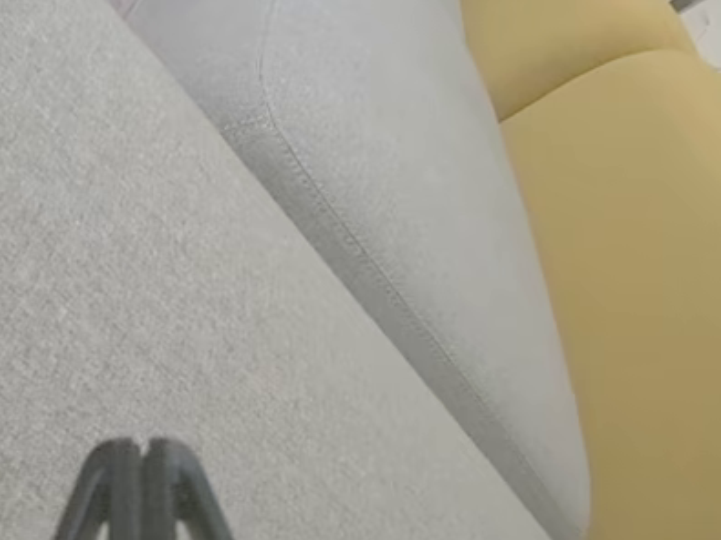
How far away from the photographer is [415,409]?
0.445 meters

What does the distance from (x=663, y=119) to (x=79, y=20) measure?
1.294 m

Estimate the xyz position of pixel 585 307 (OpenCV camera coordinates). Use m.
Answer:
(0.276, 0.052, 1.235)

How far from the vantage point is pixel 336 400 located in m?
0.351

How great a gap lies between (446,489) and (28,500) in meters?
0.260

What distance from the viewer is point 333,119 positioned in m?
0.700

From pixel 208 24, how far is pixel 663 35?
1.232 metres

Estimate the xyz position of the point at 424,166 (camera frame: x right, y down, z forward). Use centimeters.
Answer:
(5.0, -8.7, 82.1)

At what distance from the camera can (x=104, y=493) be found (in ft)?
0.289

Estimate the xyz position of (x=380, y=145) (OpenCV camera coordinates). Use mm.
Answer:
(12, -96, 742)

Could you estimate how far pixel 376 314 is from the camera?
709 millimetres

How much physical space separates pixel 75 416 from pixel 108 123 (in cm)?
13.2

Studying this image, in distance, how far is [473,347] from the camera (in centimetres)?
75.8

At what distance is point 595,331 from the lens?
118.1 cm

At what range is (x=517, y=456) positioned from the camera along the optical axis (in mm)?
792

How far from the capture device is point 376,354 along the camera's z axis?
44.3cm

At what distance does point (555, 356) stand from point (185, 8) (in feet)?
1.658

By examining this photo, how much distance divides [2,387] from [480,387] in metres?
0.600
